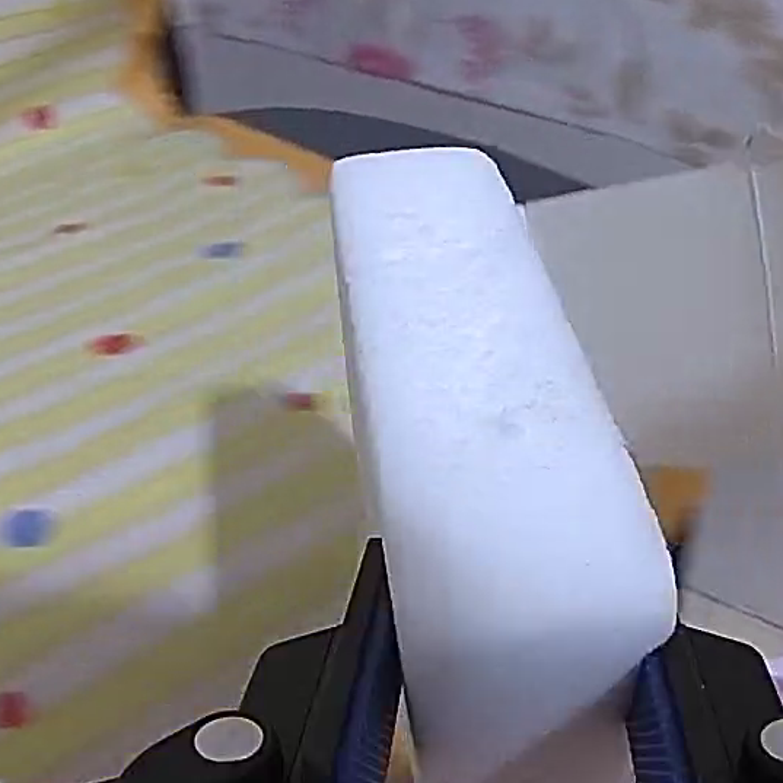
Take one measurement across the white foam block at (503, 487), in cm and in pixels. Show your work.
Real size ≈ 3.0 cm
Opposite edges: (369, 511), (633, 464)
Apparent size = √((633 − 369)² + (511 − 464)²) = 268 px
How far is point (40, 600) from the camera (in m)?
0.205
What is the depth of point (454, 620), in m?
0.086
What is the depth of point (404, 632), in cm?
8.9
